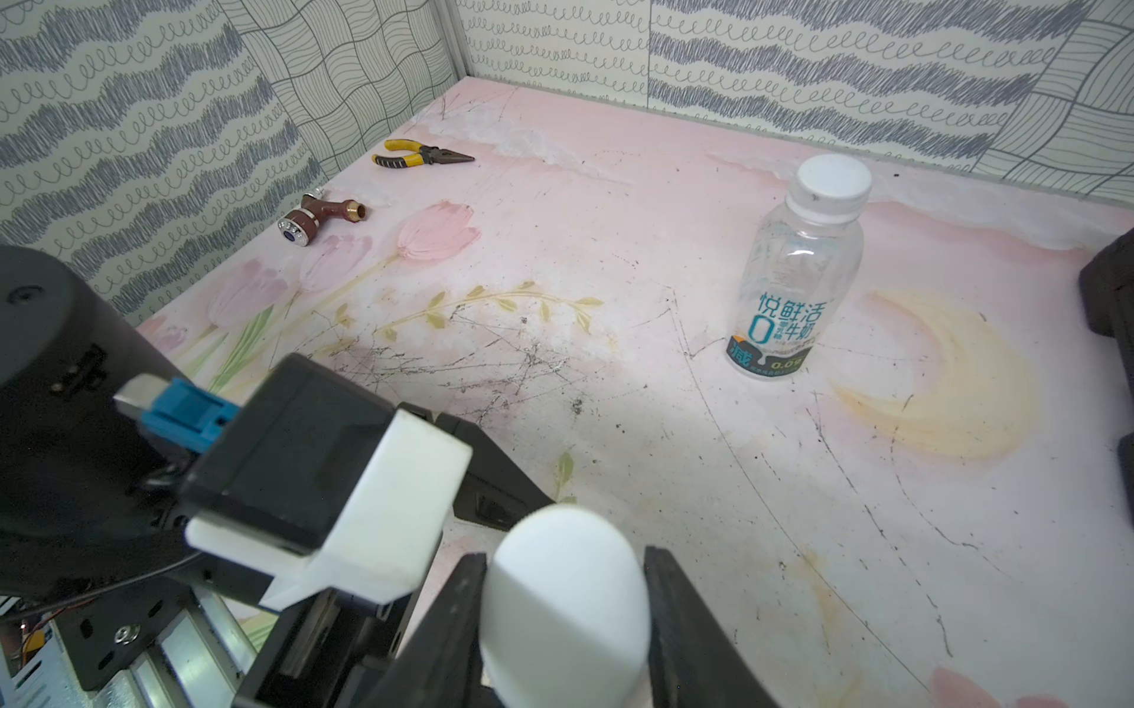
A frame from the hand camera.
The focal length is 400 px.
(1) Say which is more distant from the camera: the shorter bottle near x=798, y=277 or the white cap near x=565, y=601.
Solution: the shorter bottle
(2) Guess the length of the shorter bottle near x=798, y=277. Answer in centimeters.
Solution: 15.6 centimeters
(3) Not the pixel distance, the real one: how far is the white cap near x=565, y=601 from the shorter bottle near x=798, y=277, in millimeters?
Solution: 240 millimeters
